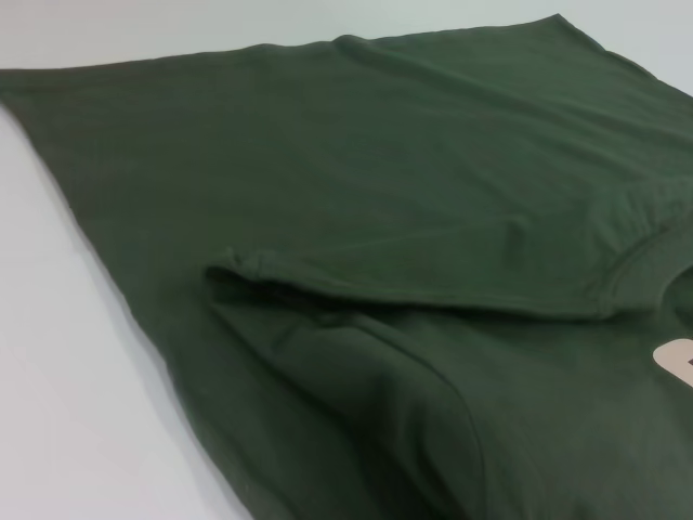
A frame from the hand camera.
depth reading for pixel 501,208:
37.8 cm.
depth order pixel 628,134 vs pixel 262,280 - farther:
Pixel 628,134.
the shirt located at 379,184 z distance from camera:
37.7 cm.
